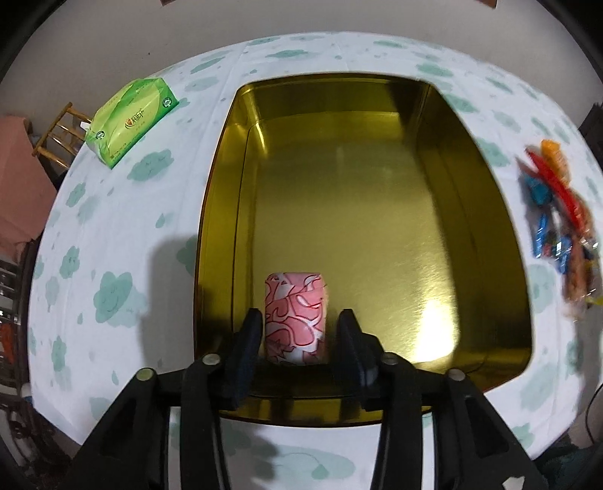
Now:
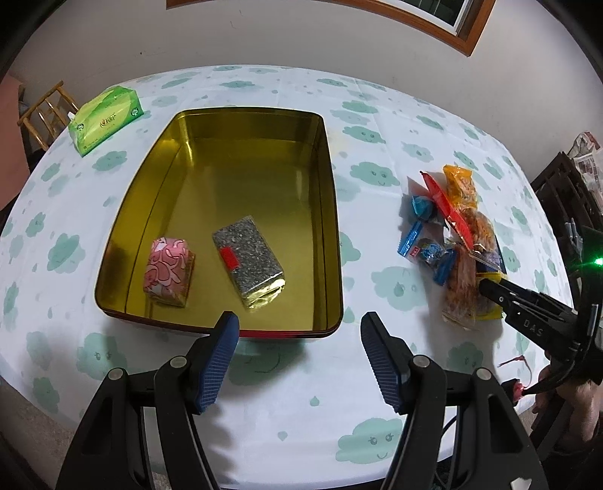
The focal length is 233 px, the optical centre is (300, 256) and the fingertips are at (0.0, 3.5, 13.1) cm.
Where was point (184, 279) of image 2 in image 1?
[325, 332]
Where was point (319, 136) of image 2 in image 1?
[427, 103]
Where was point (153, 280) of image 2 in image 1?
[287, 346]
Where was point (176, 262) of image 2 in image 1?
[318, 313]
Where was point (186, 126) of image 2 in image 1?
[254, 103]
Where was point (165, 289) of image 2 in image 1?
[309, 356]
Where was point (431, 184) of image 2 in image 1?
[541, 164]
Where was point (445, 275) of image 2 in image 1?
[566, 267]
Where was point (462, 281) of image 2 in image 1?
[578, 271]
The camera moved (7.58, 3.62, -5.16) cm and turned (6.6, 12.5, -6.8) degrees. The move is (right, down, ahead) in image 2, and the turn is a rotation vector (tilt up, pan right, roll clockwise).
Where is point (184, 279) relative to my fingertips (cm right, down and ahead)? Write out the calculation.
In image 1: (325, 332)
Lens distortion: small
Without the rotation = (325, 332) rotated by (-6.6, -12.5, 6.8) degrees = (263, 363)
Parallax in y = 363 - 279 = 84 px
Pixels from centre = 363 - 256 = 107 px
Depth = (focal length * move down - pixels from centre * move ahead) / parallax = (233 * 3.62 - 107 * (-5.16)) / 84 = (843.46 - (-552.12)) / 84 = 1395.58 / 84 = 16.6 cm
Right of the camera: about -9.1 cm
Down from the camera: about 1.8 cm
Offset = (right, down, depth) - fingertips = (-9.1, 1.8, 16.6) - (0.0, 3.5, 13.1) = (-9.1, -1.7, 3.5) cm
Is that point where the fingertips would close? no
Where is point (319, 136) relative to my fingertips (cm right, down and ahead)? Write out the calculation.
In image 1: (427, 103)
Lens distortion: too large to triangulate
Estimated depth: about 23.6 cm
Right of the camera: about 2.1 cm
Down from the camera: about -13.4 cm
Offset = (right, down, depth) - fingertips = (2.1, -13.4, 23.6) - (0.0, 3.5, 13.1) = (2.1, -16.9, 10.5) cm
Is that point where the fingertips would close? no
